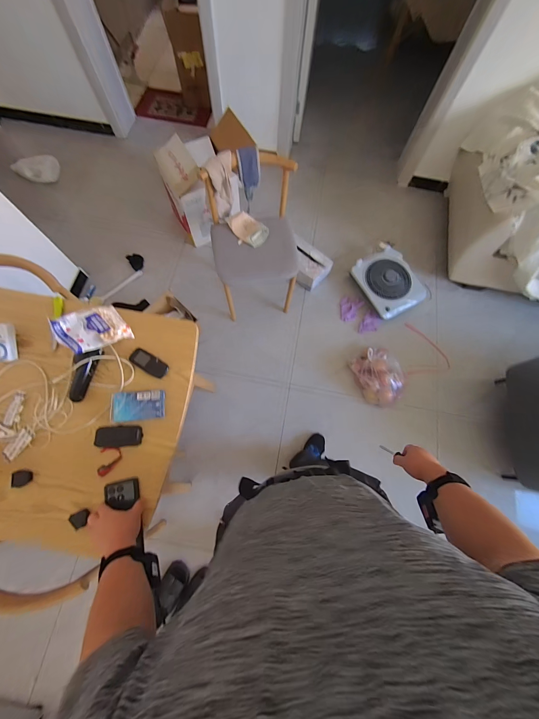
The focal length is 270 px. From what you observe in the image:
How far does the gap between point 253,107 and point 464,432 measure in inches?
88.34

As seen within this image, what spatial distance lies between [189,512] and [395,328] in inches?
55.83

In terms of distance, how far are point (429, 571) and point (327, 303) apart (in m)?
1.482

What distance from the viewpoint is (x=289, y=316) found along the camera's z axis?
156.6 cm

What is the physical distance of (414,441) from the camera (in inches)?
51.10

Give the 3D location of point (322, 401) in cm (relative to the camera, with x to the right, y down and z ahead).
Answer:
(28.5, 22.5, 146.6)

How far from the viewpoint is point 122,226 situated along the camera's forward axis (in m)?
1.804

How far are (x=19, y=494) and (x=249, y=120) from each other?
2132mm

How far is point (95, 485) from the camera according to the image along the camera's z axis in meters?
0.642

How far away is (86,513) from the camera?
0.613 meters

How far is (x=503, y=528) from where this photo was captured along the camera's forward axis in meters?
0.380

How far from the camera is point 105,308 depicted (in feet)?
2.433

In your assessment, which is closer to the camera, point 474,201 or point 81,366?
point 81,366

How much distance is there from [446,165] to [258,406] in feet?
6.320

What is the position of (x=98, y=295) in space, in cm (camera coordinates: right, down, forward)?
(-97.9, -36.8, 157.0)

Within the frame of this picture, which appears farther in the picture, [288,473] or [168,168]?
[168,168]

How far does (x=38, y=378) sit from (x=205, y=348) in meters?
0.798

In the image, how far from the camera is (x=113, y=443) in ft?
2.191

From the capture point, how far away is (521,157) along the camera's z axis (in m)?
1.280

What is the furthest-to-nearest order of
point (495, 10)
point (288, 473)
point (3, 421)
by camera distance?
1. point (495, 10)
2. point (3, 421)
3. point (288, 473)

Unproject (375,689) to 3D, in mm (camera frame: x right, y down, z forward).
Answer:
(64, 201, 167)

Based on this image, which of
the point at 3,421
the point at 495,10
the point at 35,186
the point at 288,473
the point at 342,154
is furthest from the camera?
the point at 342,154

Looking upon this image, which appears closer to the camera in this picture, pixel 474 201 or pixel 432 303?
pixel 474 201
